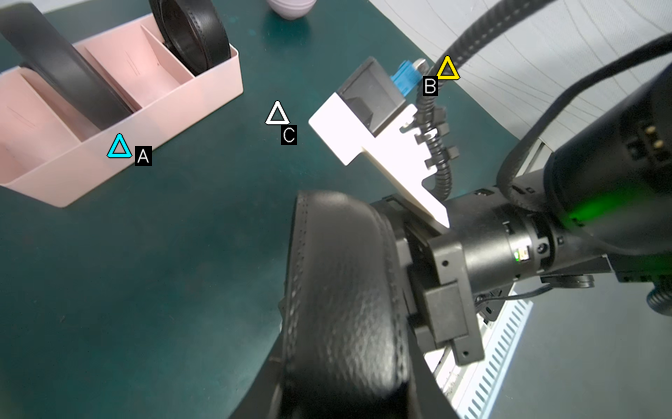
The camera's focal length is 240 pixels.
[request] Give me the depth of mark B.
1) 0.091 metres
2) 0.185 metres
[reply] 1
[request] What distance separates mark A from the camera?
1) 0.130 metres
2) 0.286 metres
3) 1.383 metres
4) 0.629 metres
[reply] 2
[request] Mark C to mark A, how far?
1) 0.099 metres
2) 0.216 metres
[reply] 2
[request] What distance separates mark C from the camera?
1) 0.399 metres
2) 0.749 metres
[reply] 1
